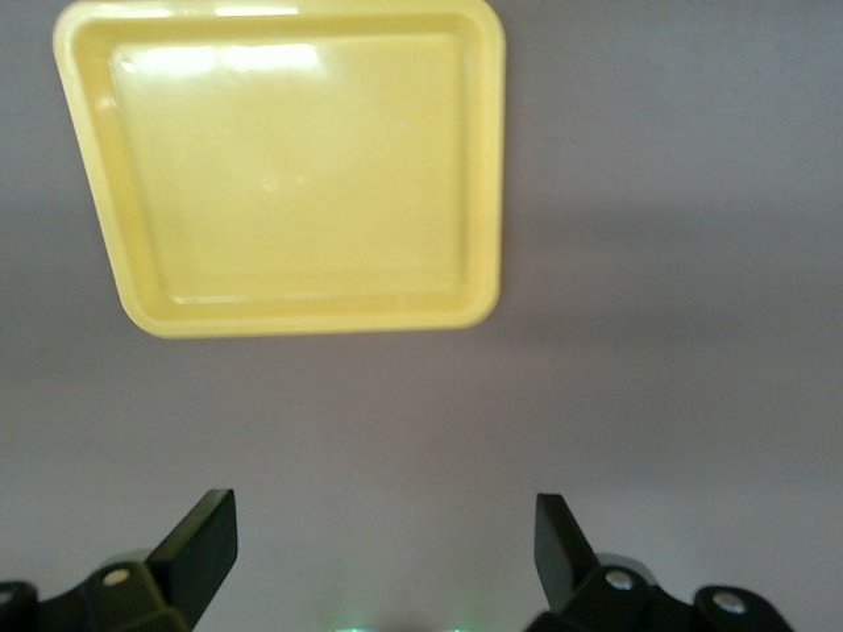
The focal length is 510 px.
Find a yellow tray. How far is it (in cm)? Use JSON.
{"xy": [291, 158], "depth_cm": 43.3}
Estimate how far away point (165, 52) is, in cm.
40.0
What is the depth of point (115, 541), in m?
0.580
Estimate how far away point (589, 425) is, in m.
0.536
